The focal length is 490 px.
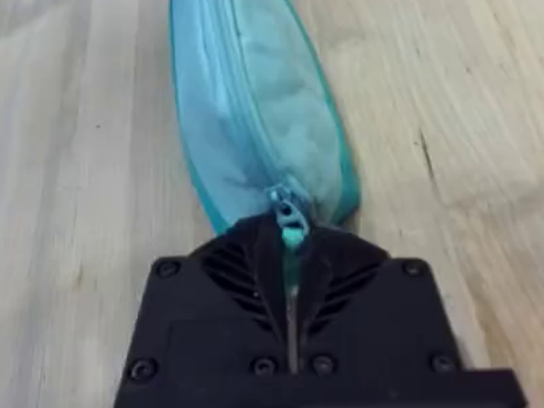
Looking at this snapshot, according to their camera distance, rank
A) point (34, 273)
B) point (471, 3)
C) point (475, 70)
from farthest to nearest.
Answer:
point (34, 273) → point (471, 3) → point (475, 70)

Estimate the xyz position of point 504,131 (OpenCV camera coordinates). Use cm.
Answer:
(11.8, -3.7, 24.3)

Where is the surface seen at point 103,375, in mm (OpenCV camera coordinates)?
(-88, 90, 261)

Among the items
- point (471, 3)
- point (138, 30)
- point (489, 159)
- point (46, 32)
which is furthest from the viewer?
point (46, 32)

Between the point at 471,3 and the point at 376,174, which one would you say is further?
the point at 471,3

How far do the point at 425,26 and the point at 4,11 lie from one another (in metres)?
0.39

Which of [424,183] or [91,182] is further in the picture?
[91,182]

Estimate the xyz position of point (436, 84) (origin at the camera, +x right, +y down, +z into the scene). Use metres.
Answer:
(0.092, -0.066, 0.268)

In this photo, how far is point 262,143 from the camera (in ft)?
0.68

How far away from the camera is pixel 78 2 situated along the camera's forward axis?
42.5 cm

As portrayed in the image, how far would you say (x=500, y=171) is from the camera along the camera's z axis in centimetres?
23.5

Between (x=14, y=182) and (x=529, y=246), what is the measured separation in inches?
12.97

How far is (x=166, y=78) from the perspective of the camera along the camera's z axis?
13.58 inches

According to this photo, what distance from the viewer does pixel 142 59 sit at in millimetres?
363

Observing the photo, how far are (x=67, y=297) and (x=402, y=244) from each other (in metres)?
0.20

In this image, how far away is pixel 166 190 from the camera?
30.1 cm

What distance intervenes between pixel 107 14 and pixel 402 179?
291mm

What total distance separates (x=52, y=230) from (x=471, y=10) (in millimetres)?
292

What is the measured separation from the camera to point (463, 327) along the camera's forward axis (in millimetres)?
211

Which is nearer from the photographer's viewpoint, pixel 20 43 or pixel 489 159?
pixel 489 159

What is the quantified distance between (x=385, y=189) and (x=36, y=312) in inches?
8.45

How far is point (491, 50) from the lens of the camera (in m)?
0.27

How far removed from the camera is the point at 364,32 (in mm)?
302
